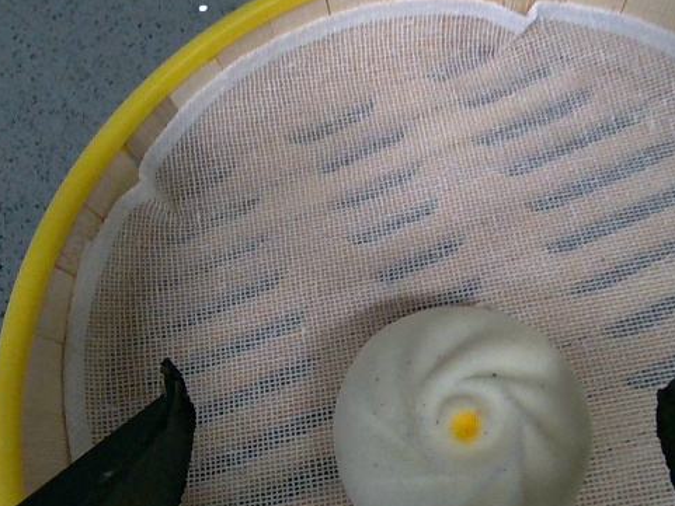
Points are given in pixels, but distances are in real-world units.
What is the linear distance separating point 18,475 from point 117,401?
0.107 ft

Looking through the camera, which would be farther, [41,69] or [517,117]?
[41,69]

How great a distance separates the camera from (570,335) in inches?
5.56

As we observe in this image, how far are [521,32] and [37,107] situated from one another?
19.5 cm

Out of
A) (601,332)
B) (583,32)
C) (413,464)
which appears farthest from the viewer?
(583,32)

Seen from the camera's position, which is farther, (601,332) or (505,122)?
(505,122)

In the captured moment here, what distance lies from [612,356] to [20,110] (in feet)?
0.801

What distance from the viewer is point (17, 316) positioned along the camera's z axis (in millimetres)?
129

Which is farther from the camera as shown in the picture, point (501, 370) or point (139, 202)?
point (139, 202)

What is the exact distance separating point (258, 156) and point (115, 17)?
133 mm

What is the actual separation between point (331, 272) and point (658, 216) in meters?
0.092

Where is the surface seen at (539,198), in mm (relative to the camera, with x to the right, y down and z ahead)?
(58, -16, 158)

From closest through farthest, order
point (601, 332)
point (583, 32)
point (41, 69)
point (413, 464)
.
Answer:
point (413, 464) → point (601, 332) → point (583, 32) → point (41, 69)

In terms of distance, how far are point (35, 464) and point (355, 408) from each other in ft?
0.235

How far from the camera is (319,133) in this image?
17.5 cm

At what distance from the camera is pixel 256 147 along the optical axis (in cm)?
17.3

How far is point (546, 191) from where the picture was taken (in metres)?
0.159

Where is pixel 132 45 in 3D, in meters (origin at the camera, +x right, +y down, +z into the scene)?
(-0.087, -0.088, 0.248)

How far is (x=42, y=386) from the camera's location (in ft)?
0.429

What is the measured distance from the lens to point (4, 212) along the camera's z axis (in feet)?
0.735

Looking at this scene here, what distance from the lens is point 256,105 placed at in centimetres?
17.0

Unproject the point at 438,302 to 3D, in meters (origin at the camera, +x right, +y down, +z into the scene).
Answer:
(0.028, 0.013, 0.151)

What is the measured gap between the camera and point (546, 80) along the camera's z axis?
0.560 ft
